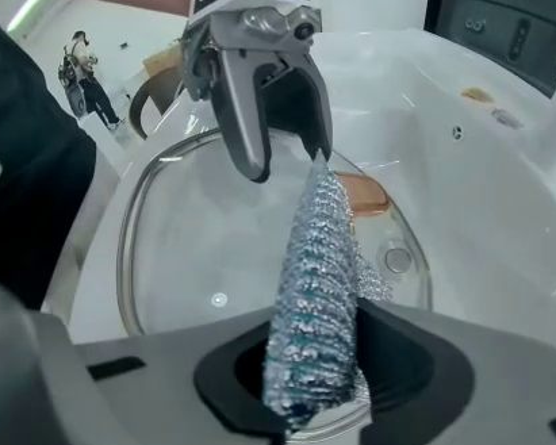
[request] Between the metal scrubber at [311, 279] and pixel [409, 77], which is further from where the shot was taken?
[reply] Pixel [409, 77]
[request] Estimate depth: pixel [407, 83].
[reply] Roughly 0.240 m
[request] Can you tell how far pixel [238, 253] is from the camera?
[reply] Roughly 0.287 m
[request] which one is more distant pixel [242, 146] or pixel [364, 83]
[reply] Pixel [364, 83]
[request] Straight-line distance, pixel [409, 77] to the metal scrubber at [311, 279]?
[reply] Roughly 0.357 m
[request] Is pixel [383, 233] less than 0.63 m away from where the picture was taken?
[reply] Yes
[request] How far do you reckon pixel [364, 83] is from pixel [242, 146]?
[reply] Roughly 0.312 m
